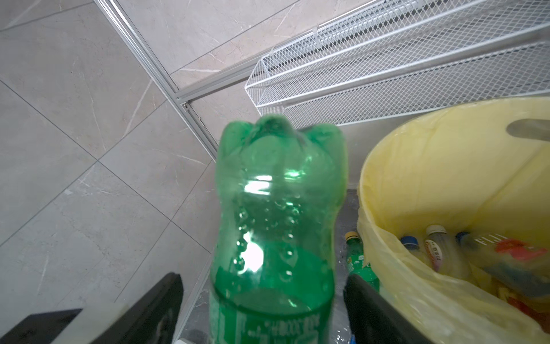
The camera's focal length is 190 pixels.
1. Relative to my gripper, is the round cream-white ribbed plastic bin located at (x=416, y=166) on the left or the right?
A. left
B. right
B
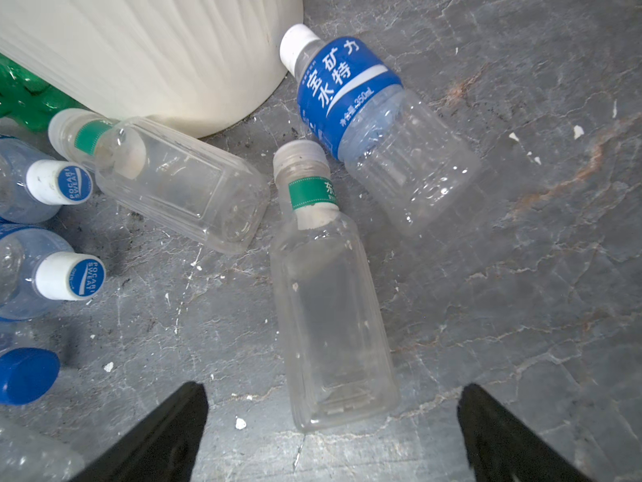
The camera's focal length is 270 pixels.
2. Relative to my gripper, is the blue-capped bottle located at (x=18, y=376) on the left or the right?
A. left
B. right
A
